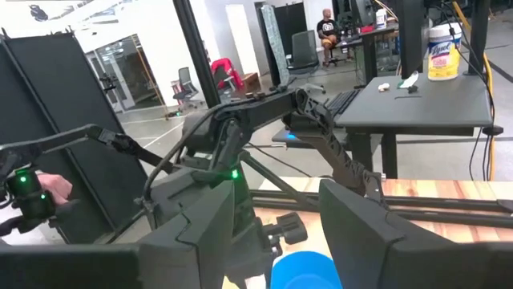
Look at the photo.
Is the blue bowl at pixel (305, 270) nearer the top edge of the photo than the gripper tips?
No
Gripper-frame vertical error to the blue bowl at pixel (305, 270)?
Down 0.294 m
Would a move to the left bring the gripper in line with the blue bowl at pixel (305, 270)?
No
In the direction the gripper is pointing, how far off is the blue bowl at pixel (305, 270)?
0.241 m
